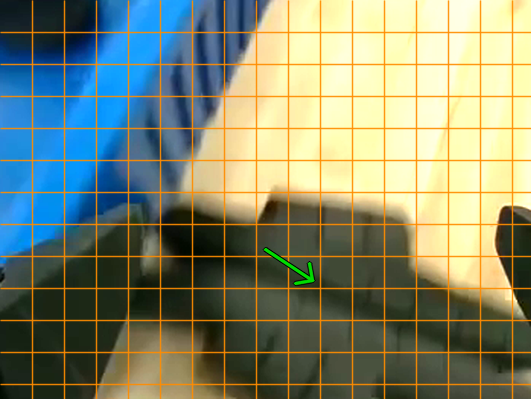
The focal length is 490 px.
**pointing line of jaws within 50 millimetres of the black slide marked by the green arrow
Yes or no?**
No.

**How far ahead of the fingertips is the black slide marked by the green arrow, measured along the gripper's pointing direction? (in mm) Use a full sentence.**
Moving straight along its axis, the tool tip reaches the level of the black slide marked by the green arrow after 134 millimetres.

